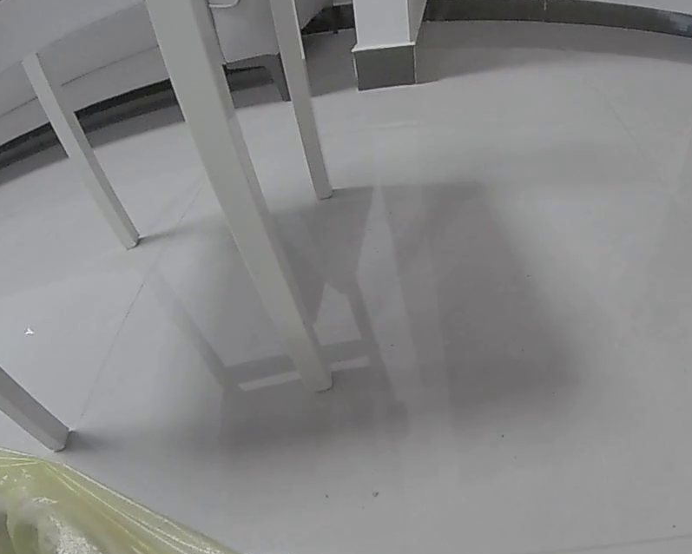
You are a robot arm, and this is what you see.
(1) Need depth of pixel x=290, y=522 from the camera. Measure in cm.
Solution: 35.8
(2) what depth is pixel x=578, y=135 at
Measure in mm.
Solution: 784
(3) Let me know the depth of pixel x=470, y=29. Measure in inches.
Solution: 58.9
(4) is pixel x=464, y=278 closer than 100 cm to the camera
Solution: Yep.
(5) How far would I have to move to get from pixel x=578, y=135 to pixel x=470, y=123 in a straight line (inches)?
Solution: 8.2
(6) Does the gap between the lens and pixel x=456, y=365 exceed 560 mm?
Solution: Nope.
